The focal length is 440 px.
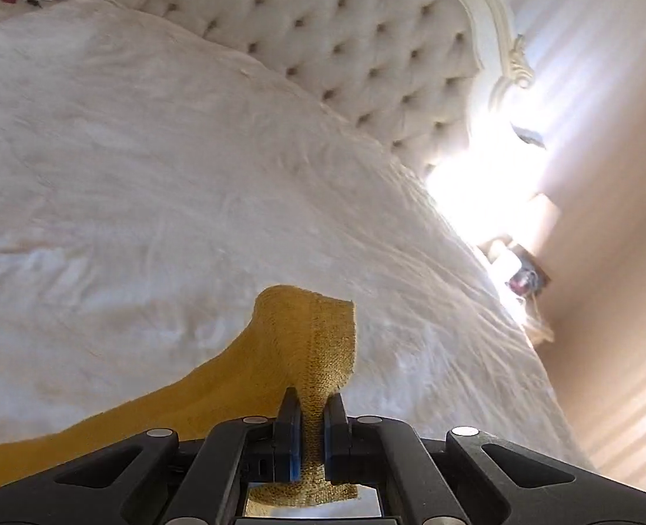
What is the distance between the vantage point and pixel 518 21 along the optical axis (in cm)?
139.3

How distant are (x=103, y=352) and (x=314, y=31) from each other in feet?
4.299

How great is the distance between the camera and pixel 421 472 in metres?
0.075

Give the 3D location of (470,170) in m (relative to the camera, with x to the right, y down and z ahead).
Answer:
(0.597, -0.382, 1.683)

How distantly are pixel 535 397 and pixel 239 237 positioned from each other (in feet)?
2.626

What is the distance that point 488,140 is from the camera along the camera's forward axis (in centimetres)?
161.1

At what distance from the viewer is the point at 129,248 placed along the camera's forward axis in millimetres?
527

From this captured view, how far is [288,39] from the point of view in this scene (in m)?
1.354

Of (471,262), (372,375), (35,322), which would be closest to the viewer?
(35,322)

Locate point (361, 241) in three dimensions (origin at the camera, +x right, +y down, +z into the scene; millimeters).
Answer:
(91, -50, 1028)

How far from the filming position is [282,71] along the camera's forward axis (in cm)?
141.7

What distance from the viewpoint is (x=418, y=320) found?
0.899m

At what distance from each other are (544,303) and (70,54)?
225.9 cm

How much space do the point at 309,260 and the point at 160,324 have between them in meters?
0.387

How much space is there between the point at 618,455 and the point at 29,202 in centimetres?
203.0

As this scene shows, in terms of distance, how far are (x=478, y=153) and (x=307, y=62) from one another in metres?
0.756

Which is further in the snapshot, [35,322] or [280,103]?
[280,103]

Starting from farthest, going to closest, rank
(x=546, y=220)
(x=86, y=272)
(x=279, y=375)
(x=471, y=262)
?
(x=546, y=220), (x=471, y=262), (x=86, y=272), (x=279, y=375)

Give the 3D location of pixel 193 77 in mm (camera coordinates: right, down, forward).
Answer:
(-342, -503, 1066)

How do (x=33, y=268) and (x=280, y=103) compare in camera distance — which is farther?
(x=280, y=103)

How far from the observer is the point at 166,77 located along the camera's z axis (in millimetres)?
989

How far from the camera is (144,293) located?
490 millimetres

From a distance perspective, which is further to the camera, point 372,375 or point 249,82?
point 249,82
